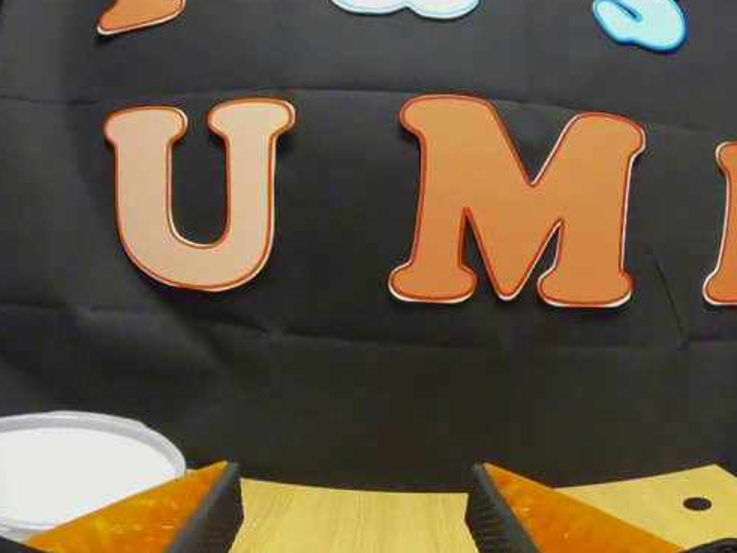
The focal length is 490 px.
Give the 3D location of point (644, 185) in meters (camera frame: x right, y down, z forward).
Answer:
(0.340, -0.122, 0.507)

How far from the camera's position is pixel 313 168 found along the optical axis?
20.52 inches

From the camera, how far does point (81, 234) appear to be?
0.544m

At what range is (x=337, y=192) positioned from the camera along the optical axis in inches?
20.65

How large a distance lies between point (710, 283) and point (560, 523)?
58.6 cm

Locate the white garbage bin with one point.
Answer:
(51,468)

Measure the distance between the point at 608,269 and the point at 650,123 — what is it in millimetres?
217

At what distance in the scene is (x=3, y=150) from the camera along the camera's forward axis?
530 mm

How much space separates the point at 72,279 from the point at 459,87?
0.562m

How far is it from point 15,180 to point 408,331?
592 mm

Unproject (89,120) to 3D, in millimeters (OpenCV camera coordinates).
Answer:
(-368, -230, 523)

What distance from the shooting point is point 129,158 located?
1.727 ft

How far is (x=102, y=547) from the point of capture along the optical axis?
76 mm

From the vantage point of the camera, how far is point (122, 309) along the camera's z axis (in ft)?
1.823

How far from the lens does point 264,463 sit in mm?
581
